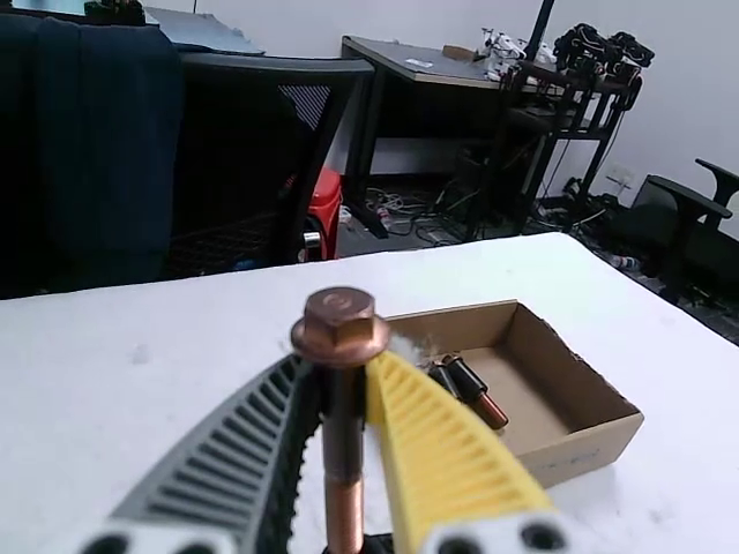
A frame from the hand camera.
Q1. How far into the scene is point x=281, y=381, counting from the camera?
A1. Approx. 11.1 centimetres

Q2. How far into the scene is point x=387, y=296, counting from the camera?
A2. Approx. 54.9 centimetres

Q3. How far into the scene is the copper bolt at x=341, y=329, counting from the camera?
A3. Approx. 11.3 centimetres

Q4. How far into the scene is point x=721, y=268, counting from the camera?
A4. Approx. 169.6 centimetres

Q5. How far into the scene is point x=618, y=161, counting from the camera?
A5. Approx. 296.9 centimetres

